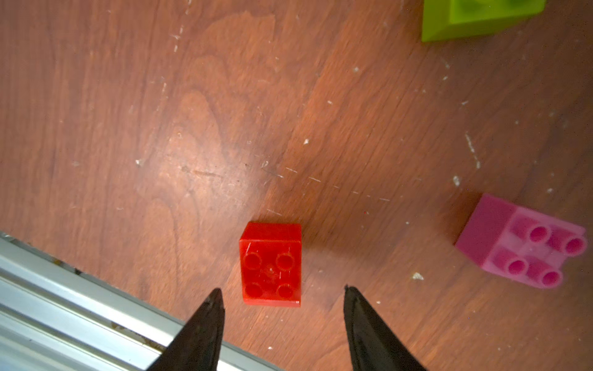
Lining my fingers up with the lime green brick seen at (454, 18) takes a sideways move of 6.1cm to the right.
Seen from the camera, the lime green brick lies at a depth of 7.7cm.
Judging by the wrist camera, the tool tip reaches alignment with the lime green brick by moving up.
